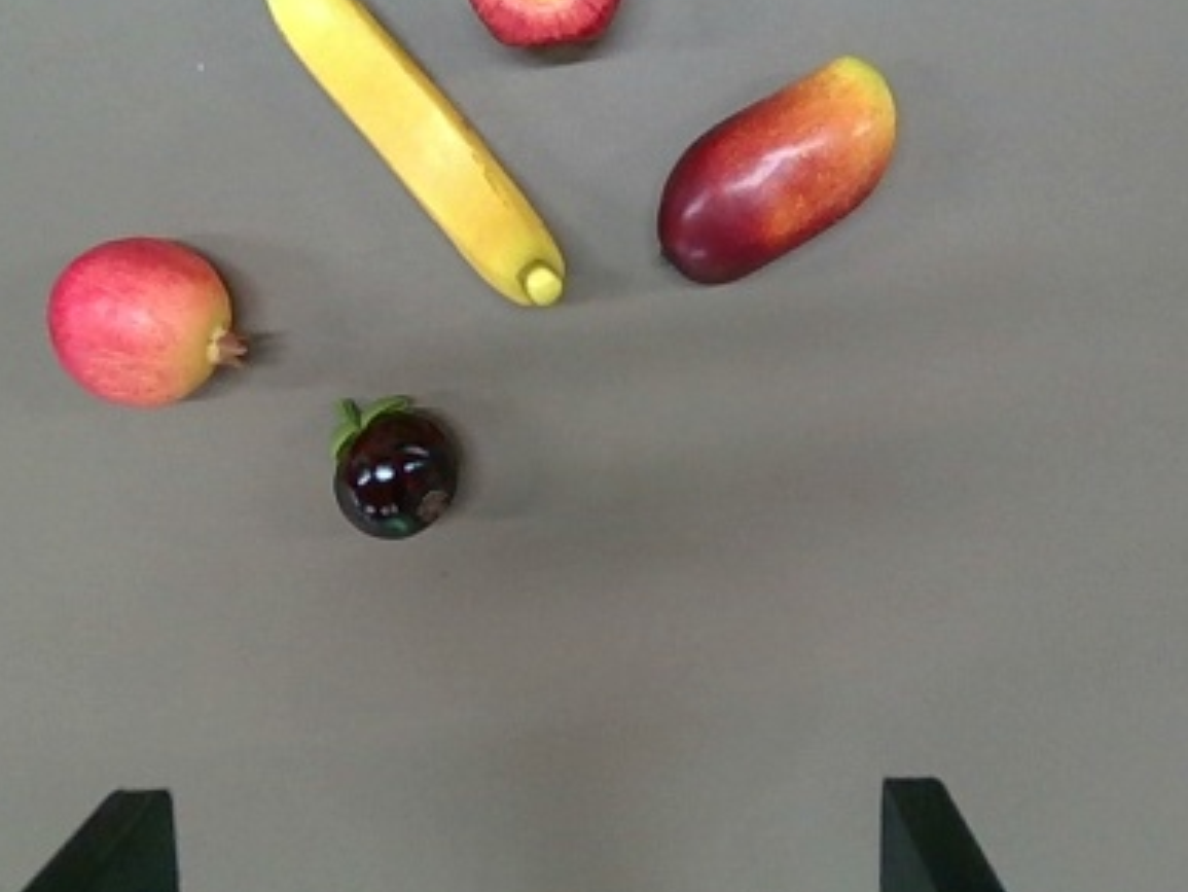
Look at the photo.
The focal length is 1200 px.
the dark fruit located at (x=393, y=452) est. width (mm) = 55
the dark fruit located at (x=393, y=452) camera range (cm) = 55
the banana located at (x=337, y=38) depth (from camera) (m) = 0.51
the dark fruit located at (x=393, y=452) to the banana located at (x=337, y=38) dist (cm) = 18
